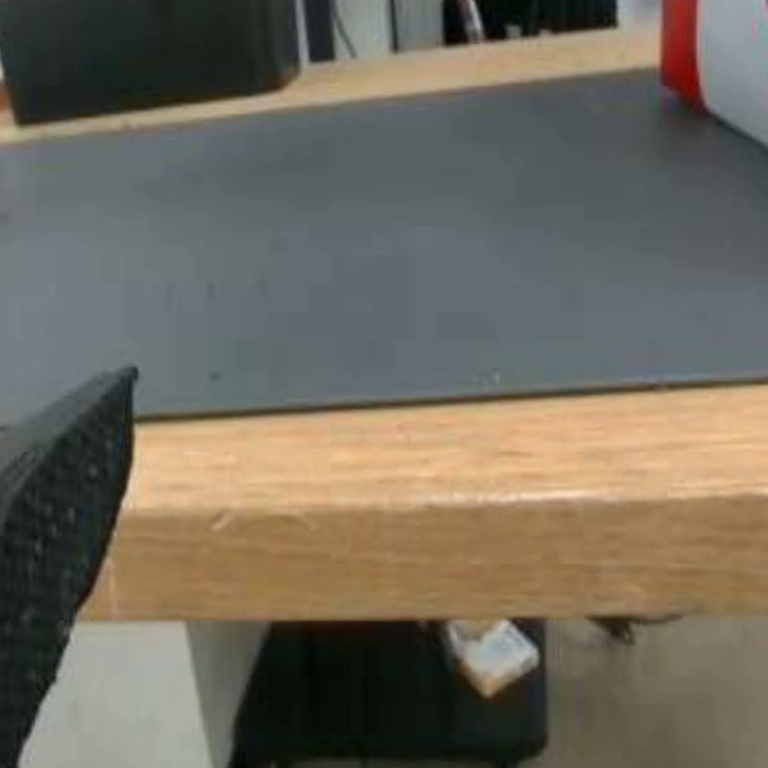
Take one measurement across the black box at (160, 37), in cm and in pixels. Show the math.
Real size ~ 23.7 cm
Edge pixels: (0, 59), (296, 20)
Apparent size = sqrt((296 - 0)**2 + (59 - 20)**2) = 299 px
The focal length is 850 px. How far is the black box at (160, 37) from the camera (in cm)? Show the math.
Depth = focal length * real size / apparent size = 850 * 23.7 / 299 = 67.4 cm
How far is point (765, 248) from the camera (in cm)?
24.4
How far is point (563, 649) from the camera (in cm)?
132.8
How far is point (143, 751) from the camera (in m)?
1.109
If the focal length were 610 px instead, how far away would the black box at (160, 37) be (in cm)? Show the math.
Depth = focal length * real size / apparent size = 610 * 23.7 / 299 = 48.4 cm
